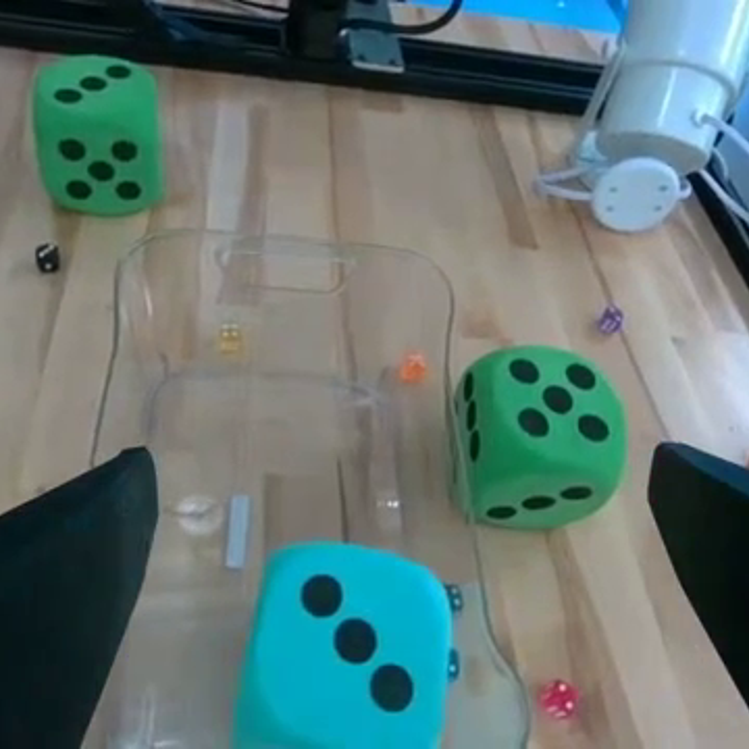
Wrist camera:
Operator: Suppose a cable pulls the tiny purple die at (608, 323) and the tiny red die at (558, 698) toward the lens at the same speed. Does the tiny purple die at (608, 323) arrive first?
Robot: no
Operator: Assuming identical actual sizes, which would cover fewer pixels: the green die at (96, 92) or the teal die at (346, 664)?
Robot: the green die
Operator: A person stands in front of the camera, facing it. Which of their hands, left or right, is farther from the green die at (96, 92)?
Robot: left
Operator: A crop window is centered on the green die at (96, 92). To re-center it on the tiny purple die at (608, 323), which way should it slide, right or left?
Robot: right
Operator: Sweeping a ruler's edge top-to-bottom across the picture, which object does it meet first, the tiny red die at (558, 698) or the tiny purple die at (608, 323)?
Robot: the tiny purple die
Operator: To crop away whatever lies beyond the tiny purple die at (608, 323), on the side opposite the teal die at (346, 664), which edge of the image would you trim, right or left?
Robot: right
